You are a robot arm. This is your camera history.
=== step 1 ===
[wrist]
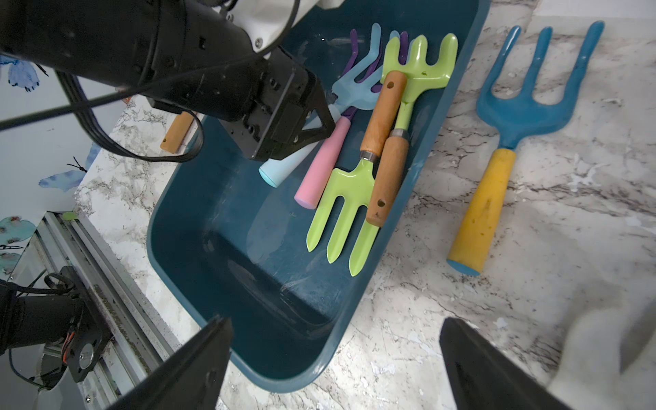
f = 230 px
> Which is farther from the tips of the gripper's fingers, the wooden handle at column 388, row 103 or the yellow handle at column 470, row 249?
the wooden handle
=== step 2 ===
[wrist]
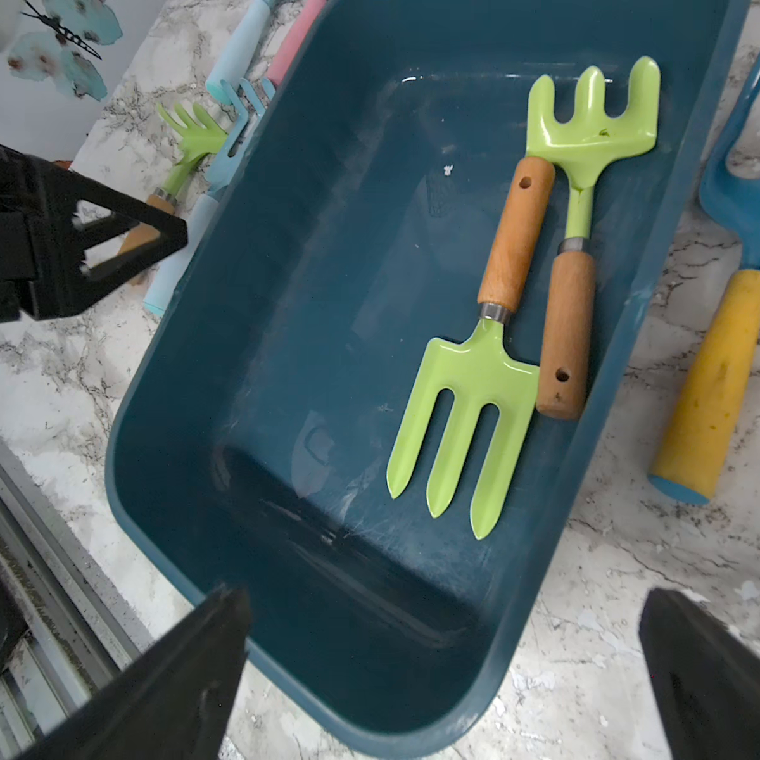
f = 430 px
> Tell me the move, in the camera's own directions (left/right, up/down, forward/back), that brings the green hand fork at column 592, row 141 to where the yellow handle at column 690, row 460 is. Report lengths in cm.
2.2cm to the right, 14.9cm down, 4.9cm back
